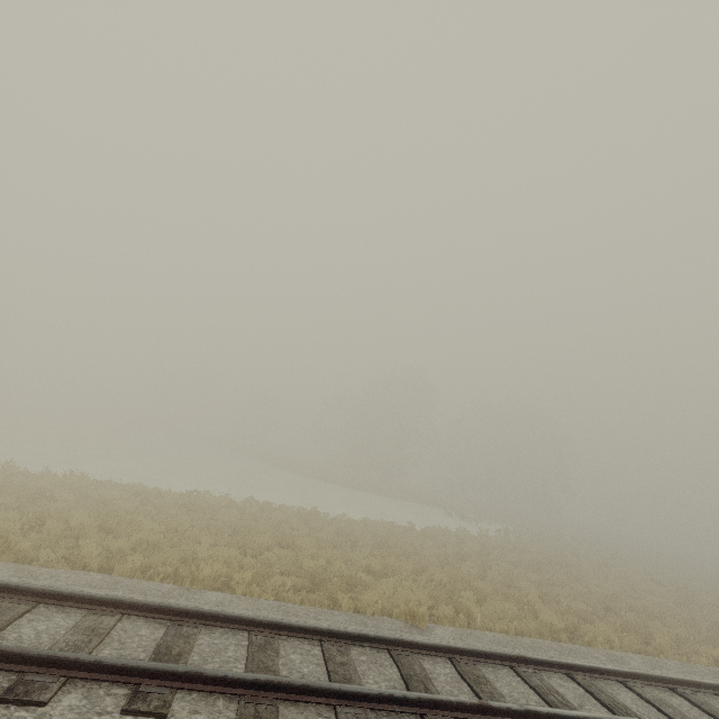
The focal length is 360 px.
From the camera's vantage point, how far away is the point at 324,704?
471 cm

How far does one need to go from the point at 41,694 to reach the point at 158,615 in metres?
2.00

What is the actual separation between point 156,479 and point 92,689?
21.9 metres

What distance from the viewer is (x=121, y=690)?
421 centimetres

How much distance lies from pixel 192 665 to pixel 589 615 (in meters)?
12.5

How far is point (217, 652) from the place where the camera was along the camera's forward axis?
5.30 meters

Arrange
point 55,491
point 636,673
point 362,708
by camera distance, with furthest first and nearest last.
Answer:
point 55,491 > point 636,673 > point 362,708

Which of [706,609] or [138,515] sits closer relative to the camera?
[138,515]

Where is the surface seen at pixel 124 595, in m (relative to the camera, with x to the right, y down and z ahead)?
(-4.10, 4.12, 6.26)

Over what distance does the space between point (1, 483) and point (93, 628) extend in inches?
427

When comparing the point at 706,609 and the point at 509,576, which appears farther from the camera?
the point at 706,609

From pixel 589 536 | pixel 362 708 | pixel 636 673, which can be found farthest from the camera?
pixel 589 536

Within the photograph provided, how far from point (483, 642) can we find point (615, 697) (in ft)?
7.84

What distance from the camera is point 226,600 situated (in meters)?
7.24

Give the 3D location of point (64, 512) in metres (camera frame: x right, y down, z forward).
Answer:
(-8.25, 4.29, 10.05)

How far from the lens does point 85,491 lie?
45.9 ft

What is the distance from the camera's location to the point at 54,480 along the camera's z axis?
13969 millimetres

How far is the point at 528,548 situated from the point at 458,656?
18.5 metres

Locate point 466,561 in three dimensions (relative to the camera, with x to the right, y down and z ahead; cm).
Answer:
(474, 891, 1588)

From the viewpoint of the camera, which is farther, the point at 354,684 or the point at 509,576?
the point at 509,576
